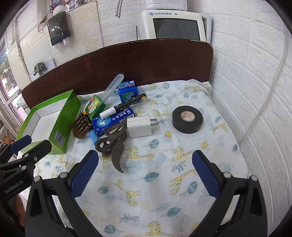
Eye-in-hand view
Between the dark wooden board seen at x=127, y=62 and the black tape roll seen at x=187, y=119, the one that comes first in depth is the black tape roll.
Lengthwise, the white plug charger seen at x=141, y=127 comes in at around 6.2 cm.
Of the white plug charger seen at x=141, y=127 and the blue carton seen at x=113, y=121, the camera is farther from the blue carton.
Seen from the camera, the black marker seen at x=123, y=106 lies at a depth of 28.0 cm.
